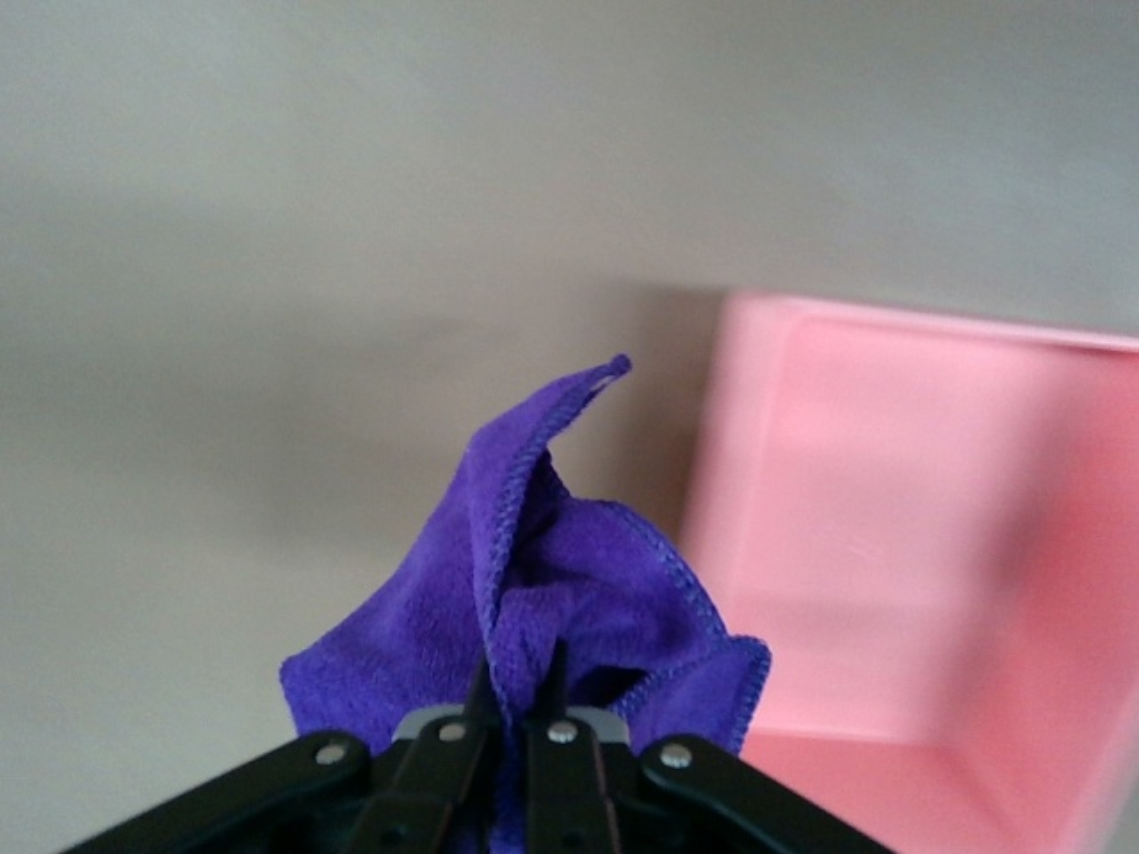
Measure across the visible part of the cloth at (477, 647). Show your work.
True span ≈ 11.7 cm
Edges: (301, 732), (677, 552)
Apparent span = √((677 − 301)² + (732 − 552)²) = 417 px
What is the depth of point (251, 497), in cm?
42.3
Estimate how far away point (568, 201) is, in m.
0.367
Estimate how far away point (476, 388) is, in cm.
40.1
